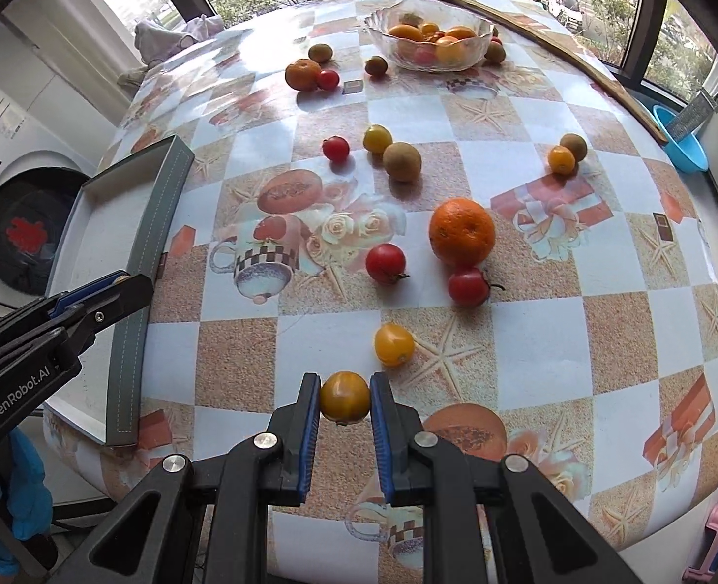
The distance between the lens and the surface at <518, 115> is 8.0 in.
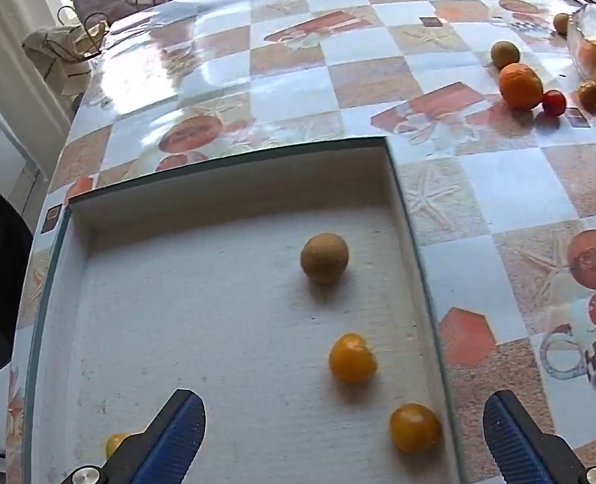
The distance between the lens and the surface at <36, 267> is 10.5 in.
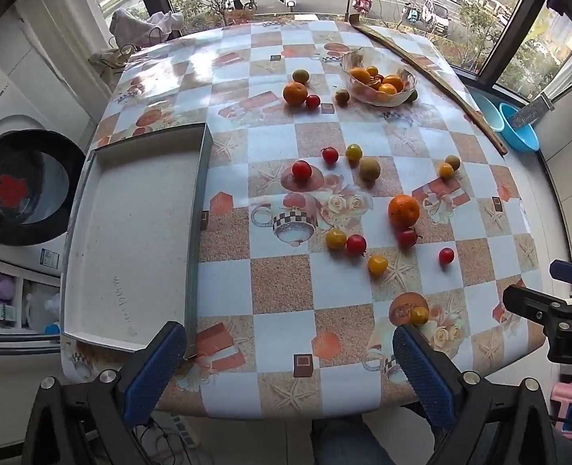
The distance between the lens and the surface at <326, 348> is 9.4 in.
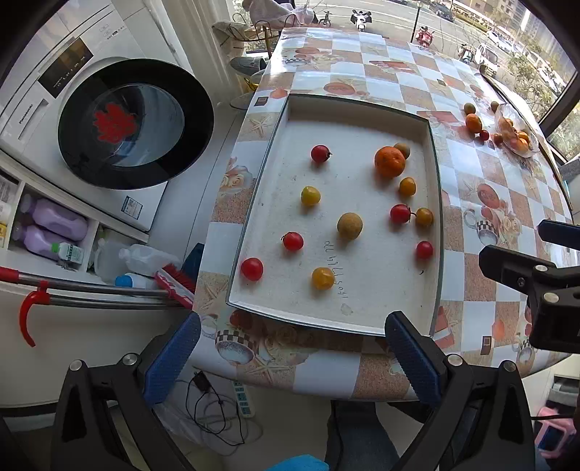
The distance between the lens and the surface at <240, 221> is 10.4 in.
